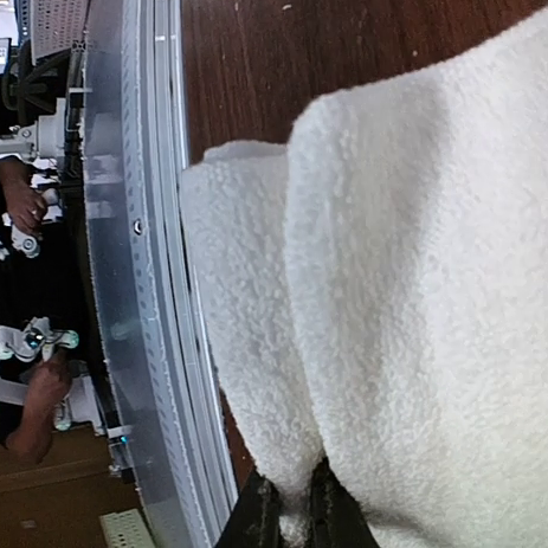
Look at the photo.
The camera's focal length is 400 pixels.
* **the towel located at column 470, row 225 left or right of hand:** Right
